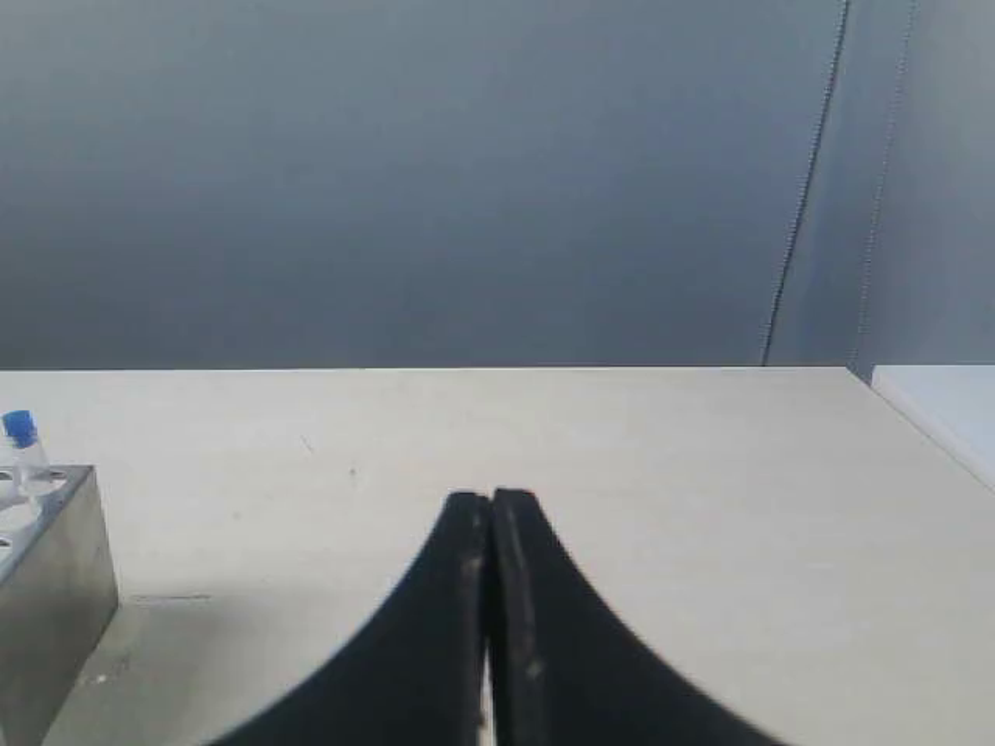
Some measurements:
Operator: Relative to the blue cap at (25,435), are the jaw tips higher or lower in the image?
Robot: lower
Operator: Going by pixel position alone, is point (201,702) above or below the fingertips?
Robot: below
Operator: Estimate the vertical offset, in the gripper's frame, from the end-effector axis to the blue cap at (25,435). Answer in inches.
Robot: down: 3.7 inches
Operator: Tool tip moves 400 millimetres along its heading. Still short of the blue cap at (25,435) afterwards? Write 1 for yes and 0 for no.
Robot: 0
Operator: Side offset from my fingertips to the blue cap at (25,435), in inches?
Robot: left: 8.4 inches
